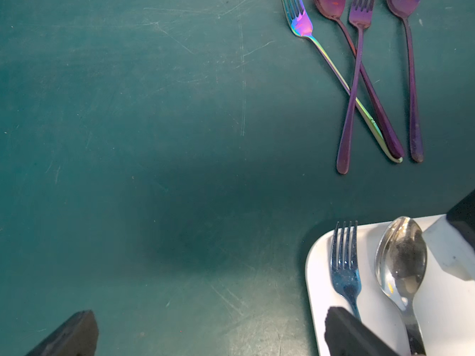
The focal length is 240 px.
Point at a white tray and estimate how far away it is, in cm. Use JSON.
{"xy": [465, 330], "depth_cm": 18.7}
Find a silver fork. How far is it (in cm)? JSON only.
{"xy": [344, 273], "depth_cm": 19.6}
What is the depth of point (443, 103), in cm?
23.4
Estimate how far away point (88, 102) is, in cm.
24.6
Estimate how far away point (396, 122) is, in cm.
23.0
